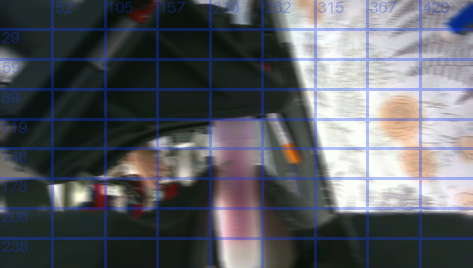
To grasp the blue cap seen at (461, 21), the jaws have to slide right.
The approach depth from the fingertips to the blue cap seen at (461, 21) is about 0.08 meters.
